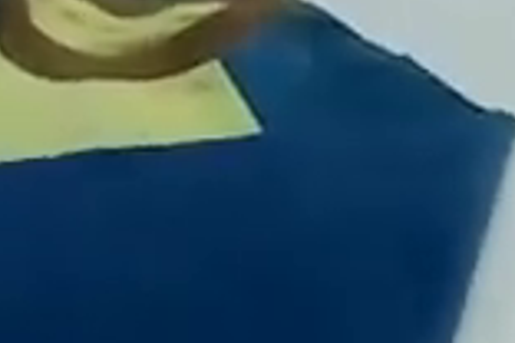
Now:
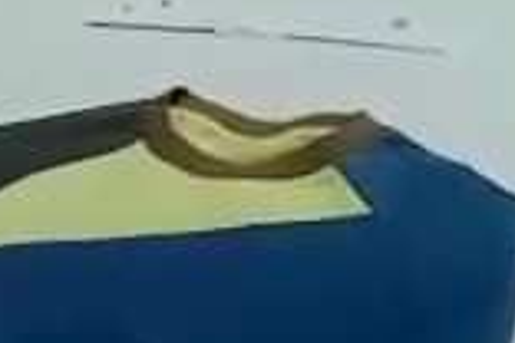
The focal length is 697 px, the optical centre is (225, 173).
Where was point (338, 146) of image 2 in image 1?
[227, 30]
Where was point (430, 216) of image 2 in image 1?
[341, 135]
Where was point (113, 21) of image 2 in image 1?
out of view
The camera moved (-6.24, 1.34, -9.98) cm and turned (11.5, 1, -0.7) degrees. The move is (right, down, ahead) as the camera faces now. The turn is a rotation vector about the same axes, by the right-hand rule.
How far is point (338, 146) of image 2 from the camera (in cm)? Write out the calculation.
In image 1: (227, 30)
Lens distortion: small
Without the rotation = (227, 30) rotated by (-11.5, -1, 0.7) degrees = (216, 172)
Shift in x = 216 - 338 = -122 px
Pixels from centre = 216 - 225 = -9 px
Depth = (focal length · move right - pixels from centre · move ahead) / shift = (697 · (-6.24) - (-9) · (-9.98)) / (-122) = (-4349.28 - 89.82) / (-122) = -4439.1 / (-122) = 36.4 cm
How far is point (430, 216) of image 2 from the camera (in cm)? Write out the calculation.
In image 1: (341, 135)
Lens distortion: too large to triangulate
Estimated depth ≈ 31.6 cm
